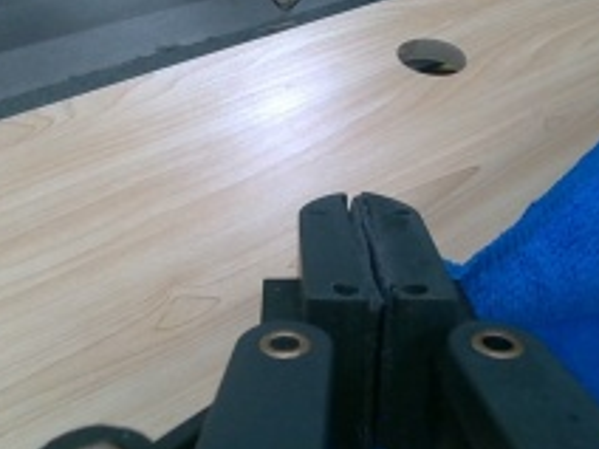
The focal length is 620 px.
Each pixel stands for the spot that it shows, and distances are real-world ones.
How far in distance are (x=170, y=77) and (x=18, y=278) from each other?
6.97 inches

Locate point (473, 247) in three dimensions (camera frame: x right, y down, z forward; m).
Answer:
(0.088, 0.011, 0.311)

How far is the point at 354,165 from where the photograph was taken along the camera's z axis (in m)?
0.350

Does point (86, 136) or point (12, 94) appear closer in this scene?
point (86, 136)

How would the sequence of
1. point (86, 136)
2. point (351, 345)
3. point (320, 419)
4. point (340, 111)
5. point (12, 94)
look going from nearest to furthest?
point (320, 419) → point (351, 345) → point (86, 136) → point (340, 111) → point (12, 94)

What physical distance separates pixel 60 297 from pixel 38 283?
0.015 meters

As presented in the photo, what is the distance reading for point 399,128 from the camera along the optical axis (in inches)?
14.80

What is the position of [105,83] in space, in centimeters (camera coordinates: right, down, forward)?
(-44.5, -32.5, 139.7)

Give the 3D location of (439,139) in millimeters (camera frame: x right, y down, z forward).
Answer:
(84, -51, 370)

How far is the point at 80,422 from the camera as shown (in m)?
0.238

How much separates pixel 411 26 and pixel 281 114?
6.03 inches

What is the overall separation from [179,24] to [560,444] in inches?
65.91

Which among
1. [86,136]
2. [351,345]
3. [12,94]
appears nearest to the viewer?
[351,345]

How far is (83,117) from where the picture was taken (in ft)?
1.216

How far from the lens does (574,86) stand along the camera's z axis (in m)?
0.418

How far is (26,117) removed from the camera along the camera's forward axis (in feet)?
1.208

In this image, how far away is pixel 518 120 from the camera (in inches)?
15.26

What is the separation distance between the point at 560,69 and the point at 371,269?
401 millimetres

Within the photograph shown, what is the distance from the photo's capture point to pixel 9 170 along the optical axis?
0.335m

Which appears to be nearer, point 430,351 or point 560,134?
point 430,351

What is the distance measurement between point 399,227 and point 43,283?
0.749ft

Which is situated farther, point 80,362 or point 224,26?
point 224,26

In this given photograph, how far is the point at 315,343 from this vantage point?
0.239 feet
